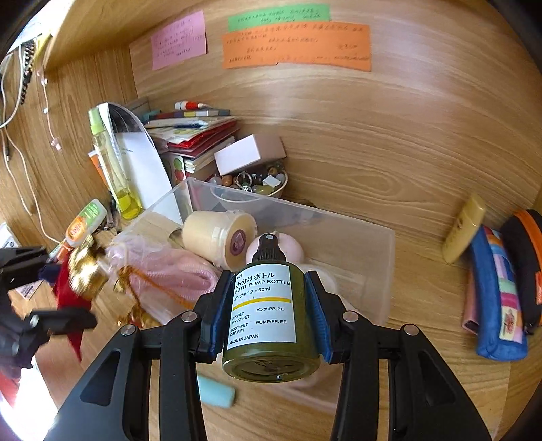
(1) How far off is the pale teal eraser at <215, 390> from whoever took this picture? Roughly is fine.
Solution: 13 cm
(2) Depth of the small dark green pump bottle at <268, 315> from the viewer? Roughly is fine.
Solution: 8 cm
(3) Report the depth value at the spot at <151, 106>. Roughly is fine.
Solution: 35 cm
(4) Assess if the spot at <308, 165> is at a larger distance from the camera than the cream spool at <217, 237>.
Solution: Yes
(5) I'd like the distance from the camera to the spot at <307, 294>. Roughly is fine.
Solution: 10 cm
